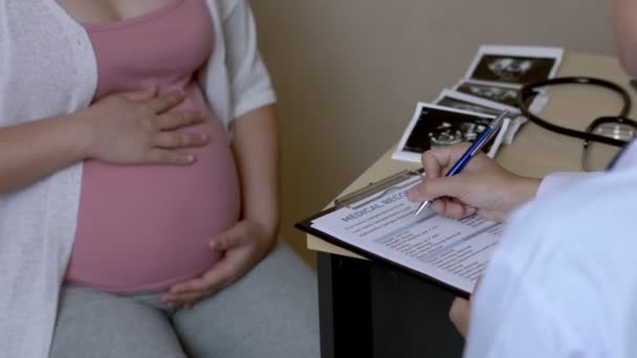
Relative to the camera, the paper on clipboard located at <410, 237> sits at a depth of 42.0in.
The paper on clipboard located at <410, 237> and the clipboard located at <368, 198> are 3.3in apart.
Seen from the camera, the stethoscope lies at a depth of 49.9in.
The camera sees the blue pen located at <470, 152> at a depth of 44.1in.
